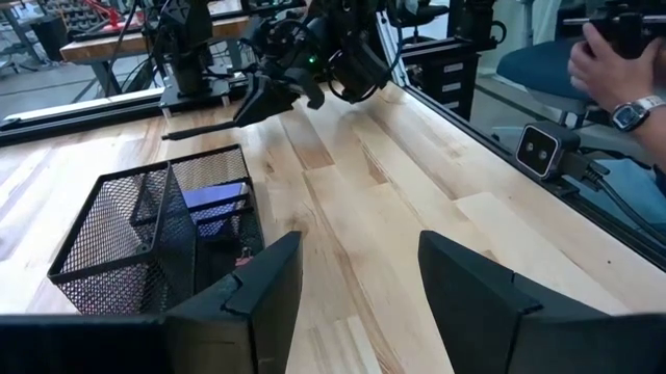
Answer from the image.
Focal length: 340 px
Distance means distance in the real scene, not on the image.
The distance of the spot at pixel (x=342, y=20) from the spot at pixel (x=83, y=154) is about 445 mm.
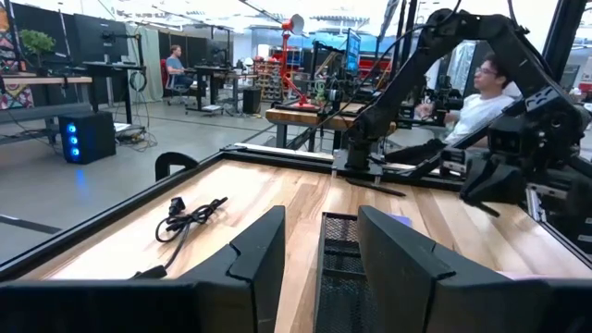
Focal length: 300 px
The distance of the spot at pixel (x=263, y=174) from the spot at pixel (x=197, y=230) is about 294 mm.
